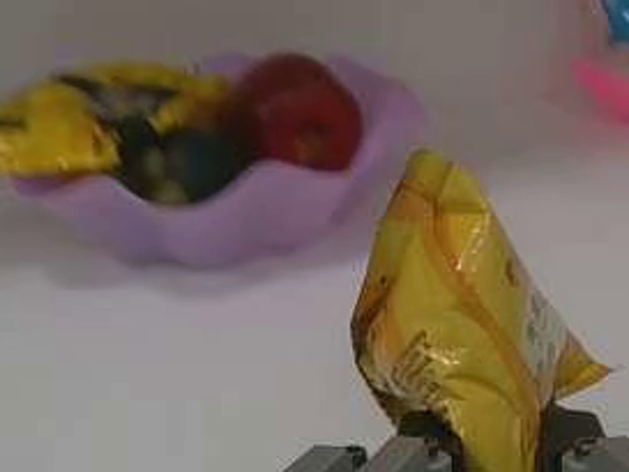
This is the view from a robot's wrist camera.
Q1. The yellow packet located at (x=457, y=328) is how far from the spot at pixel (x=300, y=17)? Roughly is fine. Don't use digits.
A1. sixteen inches

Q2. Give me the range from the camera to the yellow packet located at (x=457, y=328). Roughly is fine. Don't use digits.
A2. seven inches

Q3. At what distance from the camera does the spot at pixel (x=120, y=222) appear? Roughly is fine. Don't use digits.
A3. sixteen inches

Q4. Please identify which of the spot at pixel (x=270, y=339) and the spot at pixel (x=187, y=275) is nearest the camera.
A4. the spot at pixel (x=270, y=339)

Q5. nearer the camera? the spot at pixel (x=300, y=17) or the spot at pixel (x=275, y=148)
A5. the spot at pixel (x=275, y=148)

